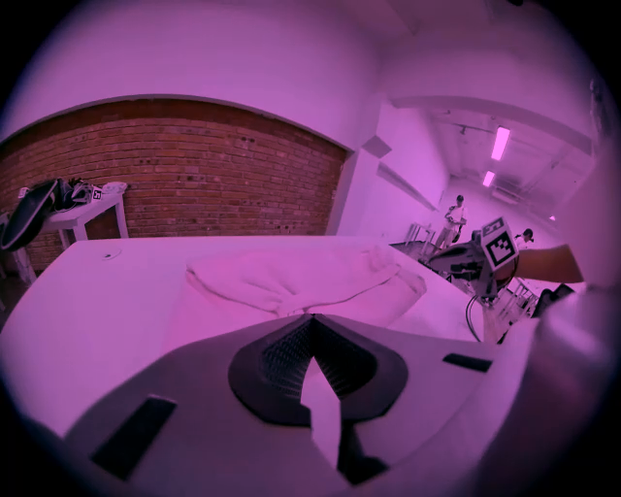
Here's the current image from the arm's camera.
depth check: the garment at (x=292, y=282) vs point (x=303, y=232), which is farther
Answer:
Of the garment at (x=292, y=282) and point (x=303, y=232), the more remote from the camera is point (x=303, y=232).
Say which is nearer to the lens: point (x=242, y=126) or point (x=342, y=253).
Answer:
In this photo, of point (x=242, y=126) and point (x=342, y=253), the one closer to the camera is point (x=342, y=253).
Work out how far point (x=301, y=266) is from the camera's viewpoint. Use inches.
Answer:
From where the picture was taken, point (x=301, y=266) is about 12.1 inches away.
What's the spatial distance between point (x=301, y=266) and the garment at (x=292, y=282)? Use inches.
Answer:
Measured point to point, point (x=301, y=266) and the garment at (x=292, y=282) are 2.2 inches apart.
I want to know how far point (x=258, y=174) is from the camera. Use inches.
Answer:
The camera's distance to point (x=258, y=174) comes out to 45.8 inches.
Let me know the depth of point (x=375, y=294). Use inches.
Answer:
In camera coordinates, point (x=375, y=294) has a depth of 10.4 inches.
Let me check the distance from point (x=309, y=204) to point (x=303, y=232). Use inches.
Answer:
The distance separating point (x=309, y=204) and point (x=303, y=232) is roughly 13.4 inches.
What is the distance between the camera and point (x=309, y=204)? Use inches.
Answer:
By my estimate, point (x=309, y=204) is 62.8 inches from the camera.
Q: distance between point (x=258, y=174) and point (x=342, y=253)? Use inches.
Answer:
A string stretched from point (x=258, y=174) to point (x=342, y=253) would measure 44.6 inches.
